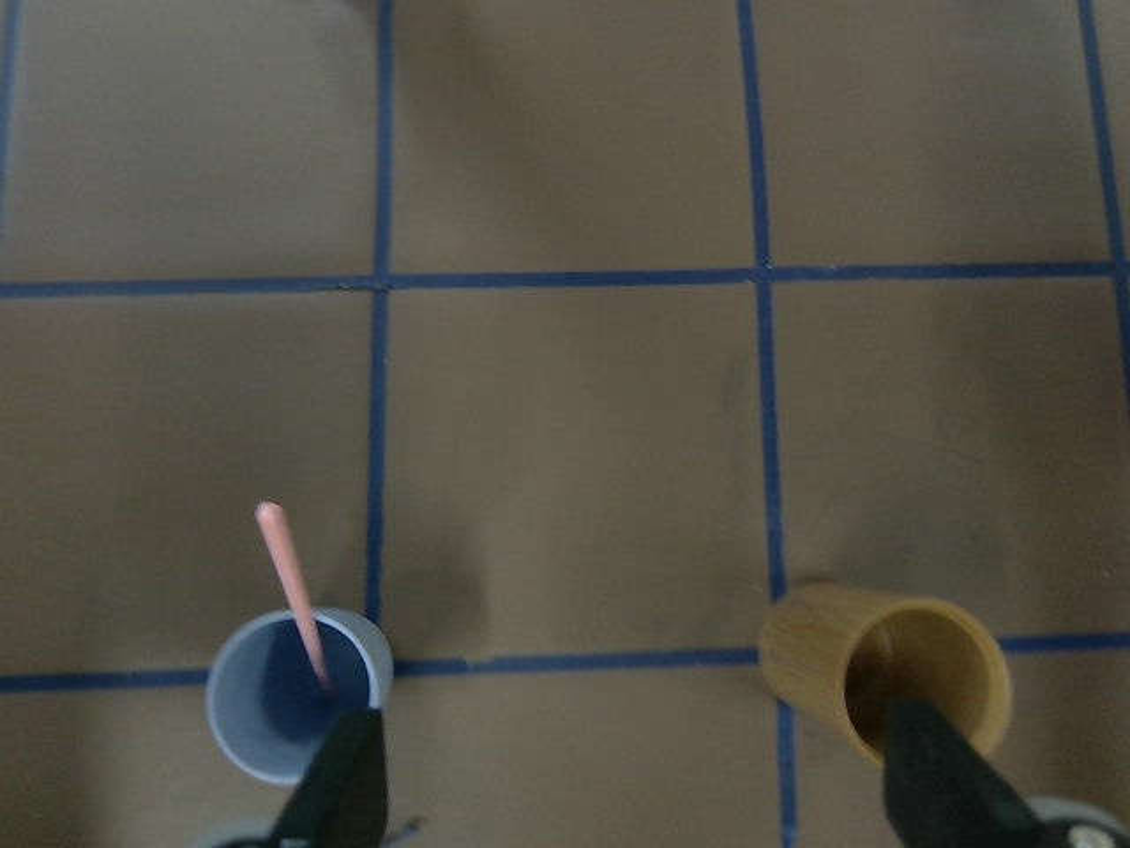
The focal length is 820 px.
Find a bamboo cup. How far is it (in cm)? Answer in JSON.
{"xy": [844, 649], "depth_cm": 37.7}
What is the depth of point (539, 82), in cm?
53.7
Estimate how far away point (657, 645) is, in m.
0.494
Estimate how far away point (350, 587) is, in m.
0.492
